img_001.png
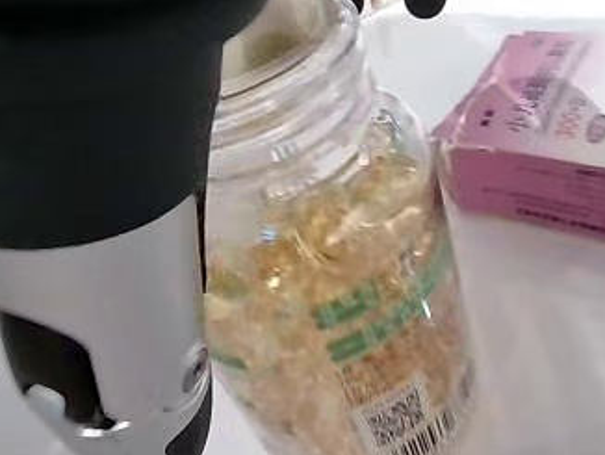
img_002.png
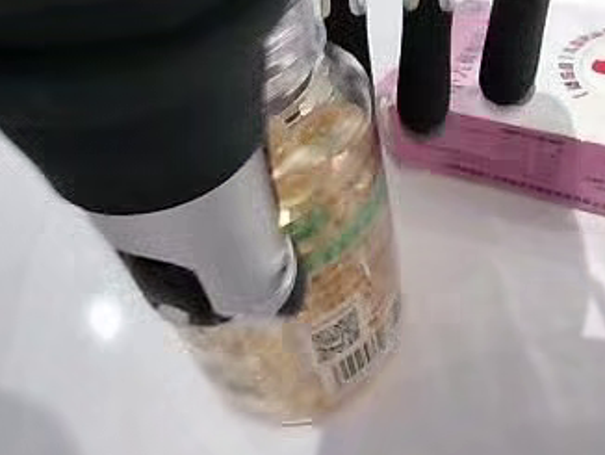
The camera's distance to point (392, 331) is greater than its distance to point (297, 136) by 1.4 inches.
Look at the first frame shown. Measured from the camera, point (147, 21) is 2.0 inches away.
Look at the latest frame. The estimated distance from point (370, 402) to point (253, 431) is 1.0 inches.
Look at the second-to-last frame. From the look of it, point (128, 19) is 1.9 inches from the camera.
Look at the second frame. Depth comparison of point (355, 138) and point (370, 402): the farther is point (370, 402).
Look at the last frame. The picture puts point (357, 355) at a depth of 5.1 inches.
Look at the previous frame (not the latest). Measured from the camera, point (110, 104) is 2.1 inches away.
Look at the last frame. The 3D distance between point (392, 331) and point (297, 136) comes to 2.3 inches.
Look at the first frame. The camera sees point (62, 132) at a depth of 2.0 inches.
